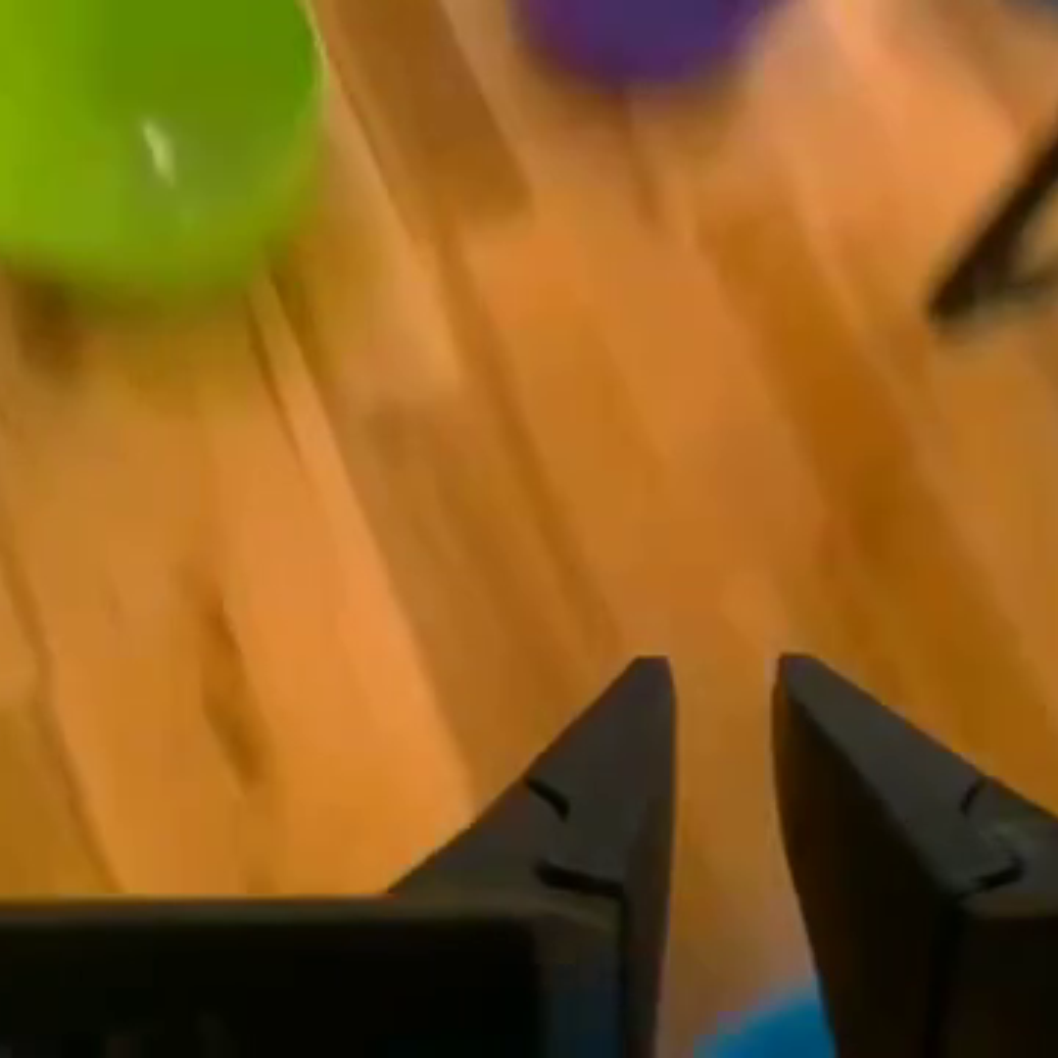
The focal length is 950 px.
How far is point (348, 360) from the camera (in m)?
0.29
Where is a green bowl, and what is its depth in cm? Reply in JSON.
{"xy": [83, 127], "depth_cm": 29.6}
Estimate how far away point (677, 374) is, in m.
0.30
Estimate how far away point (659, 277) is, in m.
0.31
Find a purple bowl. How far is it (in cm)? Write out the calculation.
Pixel: (627, 42)
Endpoints: (536, 42), (747, 42)
Apparent size = 747 - 536 = 211 px
Physical size: about 7.2 cm
Distance from the camera = focal length * physical size / apparent size = 950 * 7.2 / 211 = 32.4 cm
